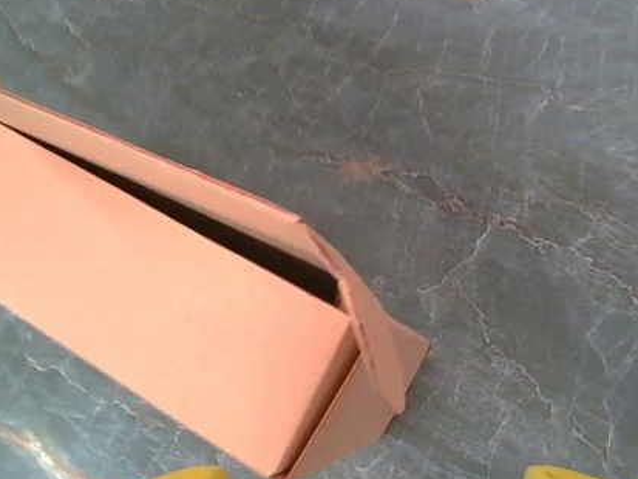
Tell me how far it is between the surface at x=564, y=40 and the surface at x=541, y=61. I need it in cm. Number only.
1.4

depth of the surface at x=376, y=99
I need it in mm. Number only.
271

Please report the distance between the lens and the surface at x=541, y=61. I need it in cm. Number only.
25.8

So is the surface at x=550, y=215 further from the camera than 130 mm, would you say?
Yes.

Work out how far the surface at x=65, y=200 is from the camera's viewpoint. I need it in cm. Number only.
15.8

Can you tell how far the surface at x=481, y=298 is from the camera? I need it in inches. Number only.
9.0

